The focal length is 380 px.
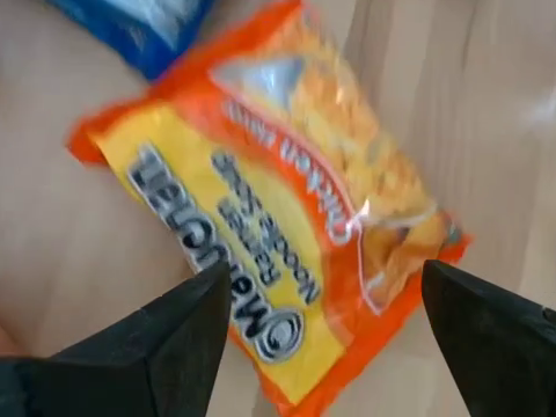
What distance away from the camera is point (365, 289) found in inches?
5.86

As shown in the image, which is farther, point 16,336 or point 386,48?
point 386,48

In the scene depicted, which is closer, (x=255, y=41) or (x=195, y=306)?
(x=195, y=306)

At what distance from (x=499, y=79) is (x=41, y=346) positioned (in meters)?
0.265

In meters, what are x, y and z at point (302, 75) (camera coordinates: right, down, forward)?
(0.010, -0.052, 0.148)

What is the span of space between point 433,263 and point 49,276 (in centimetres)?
14.2

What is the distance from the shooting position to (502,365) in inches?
2.69

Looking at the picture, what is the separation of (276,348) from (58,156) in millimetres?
115

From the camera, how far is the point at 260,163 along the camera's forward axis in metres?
0.142

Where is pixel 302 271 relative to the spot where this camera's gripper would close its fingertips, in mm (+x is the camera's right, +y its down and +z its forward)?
(-5, 4, 35)

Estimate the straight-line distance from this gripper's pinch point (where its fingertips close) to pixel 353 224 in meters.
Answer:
0.044

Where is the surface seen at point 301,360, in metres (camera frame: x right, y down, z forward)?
(0.009, 0.059, 0.144)

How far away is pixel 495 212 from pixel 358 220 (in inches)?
4.30

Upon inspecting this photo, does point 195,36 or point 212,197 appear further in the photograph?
point 195,36

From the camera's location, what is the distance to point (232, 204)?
13.9cm

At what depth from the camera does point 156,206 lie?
134 mm

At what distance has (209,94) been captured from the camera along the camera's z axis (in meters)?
0.141

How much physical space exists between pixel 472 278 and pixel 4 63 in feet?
0.594

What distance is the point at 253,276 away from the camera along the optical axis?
5.52 inches

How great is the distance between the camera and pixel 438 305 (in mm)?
93

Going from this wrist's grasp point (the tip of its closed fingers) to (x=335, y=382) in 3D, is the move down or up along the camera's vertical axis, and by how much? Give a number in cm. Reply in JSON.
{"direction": "down", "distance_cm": 4.9}

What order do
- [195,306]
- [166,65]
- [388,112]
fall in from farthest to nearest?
1. [388,112]
2. [166,65]
3. [195,306]

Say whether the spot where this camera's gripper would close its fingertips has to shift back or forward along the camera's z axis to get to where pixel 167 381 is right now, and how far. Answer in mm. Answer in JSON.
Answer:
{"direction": "back", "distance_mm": 44}

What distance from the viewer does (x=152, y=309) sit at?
0.073 m

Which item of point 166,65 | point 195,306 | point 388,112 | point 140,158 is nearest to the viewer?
point 195,306

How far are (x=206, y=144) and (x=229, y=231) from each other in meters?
0.033

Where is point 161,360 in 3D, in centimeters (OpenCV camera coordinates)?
(-1.9, 2.5, 6.3)
